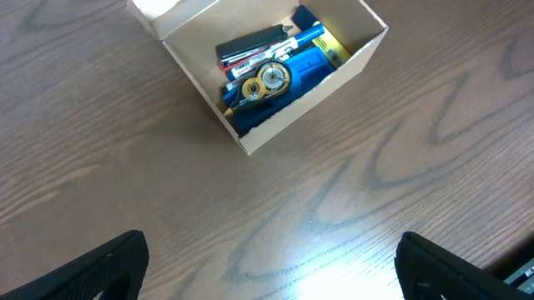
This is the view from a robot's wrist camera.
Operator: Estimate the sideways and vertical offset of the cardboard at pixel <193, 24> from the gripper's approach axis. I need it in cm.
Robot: Move the gripper 8.2 centimetres left and 6.6 centimetres up.
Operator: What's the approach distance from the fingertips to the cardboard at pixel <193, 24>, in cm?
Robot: 25.4 centimetres ahead.
